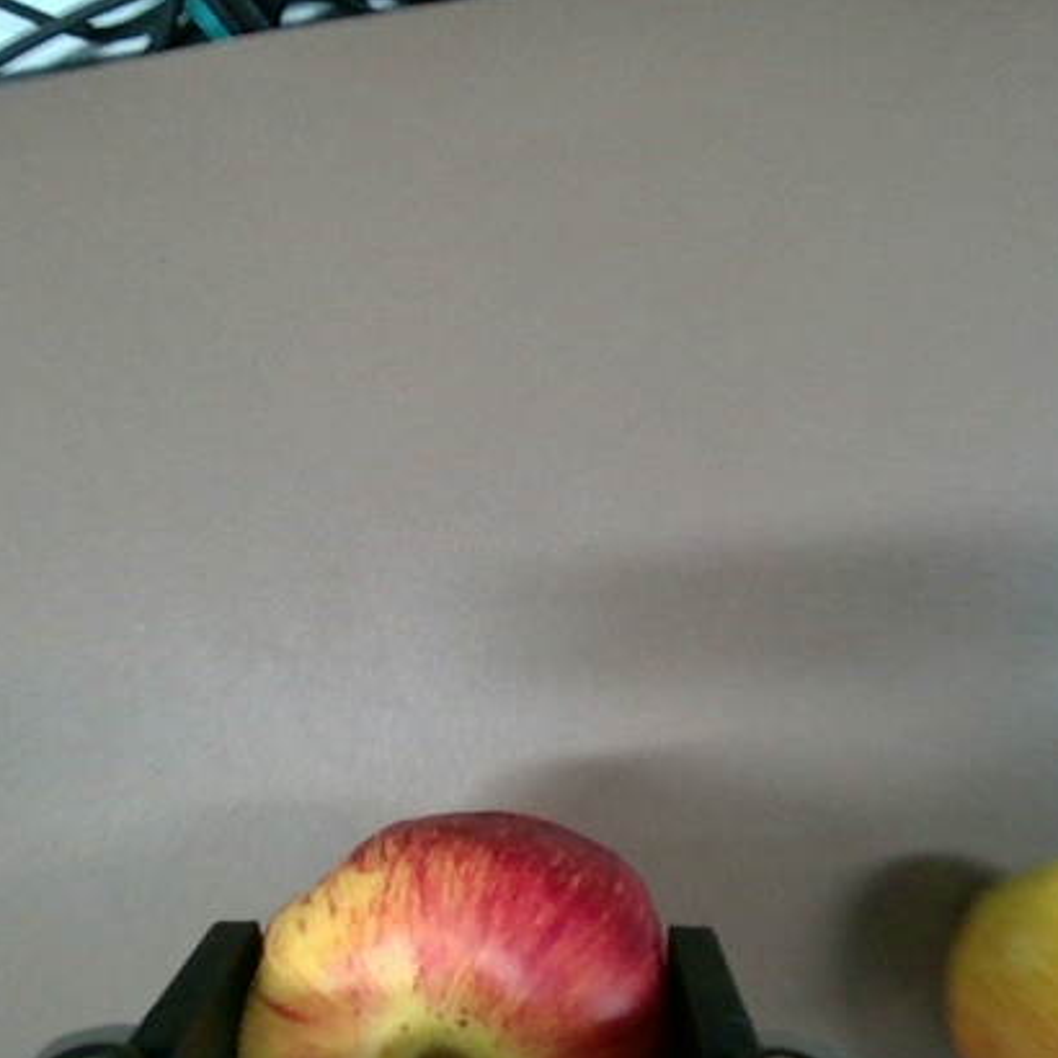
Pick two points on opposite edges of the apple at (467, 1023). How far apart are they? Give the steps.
True span ≈ 5.9 cm
Edge pixels: (241, 1023), (661, 1023)
Span in the image = 661 - 241 = 420 px
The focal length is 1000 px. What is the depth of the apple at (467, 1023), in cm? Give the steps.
Distance from the camera = focal length * true span / span in the image = 1000 * 5.9 / 420 = 14.0 cm
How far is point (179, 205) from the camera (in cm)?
25.3
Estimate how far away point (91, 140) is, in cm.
25.6
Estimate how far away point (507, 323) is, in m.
0.24
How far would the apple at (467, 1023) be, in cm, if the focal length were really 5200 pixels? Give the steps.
Distance from the camera = focal length * true span / span in the image = 5200 * 5.9 / 420 = 73.0 cm
